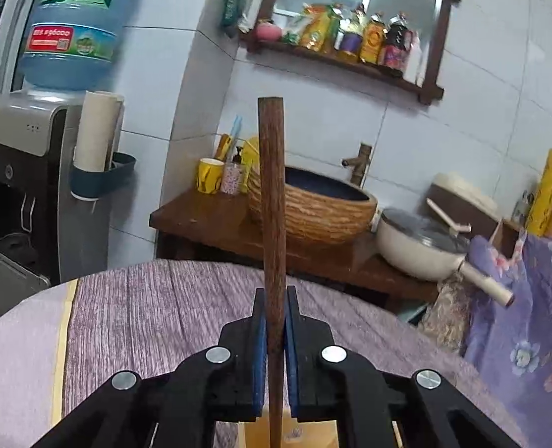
How far is the point at (495, 64) from me, looking through this camera?
1: 67 inches
2: 9 inches
3: 34 inches
4: 18 inches
Answer:
3
how far between the point at (517, 144) and the brown wooden chopstick at (273, 203)
1: 80 inches
2: 116 inches
3: 55 inches
4: 169 inches
Answer:
3
Now determine: the brown wooden chopstick at (273, 203) or the point at (71, 180), which is farther from the camera?
1: the brown wooden chopstick at (273, 203)
2: the point at (71, 180)
Answer:
2
